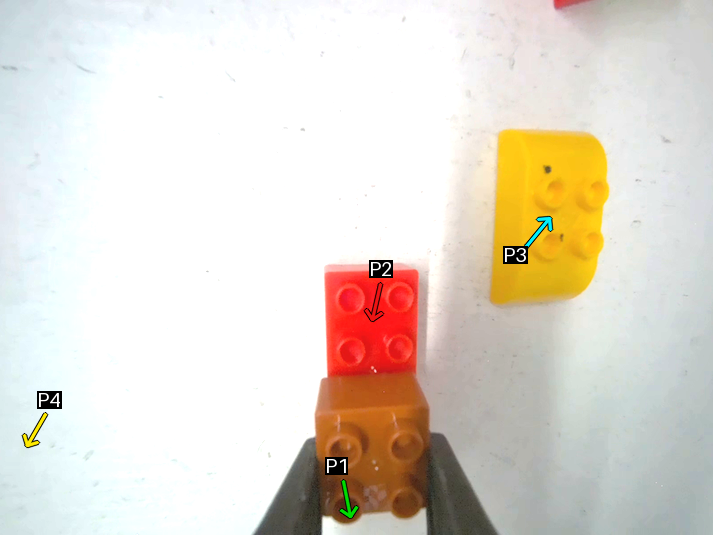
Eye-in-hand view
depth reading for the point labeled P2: 9.6 centimetres
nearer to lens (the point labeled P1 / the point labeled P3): the point labeled P1
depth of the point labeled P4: 10.3 centimetres
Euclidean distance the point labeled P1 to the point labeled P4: 12.1 centimetres
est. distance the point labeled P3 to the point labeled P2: 7.1 centimetres
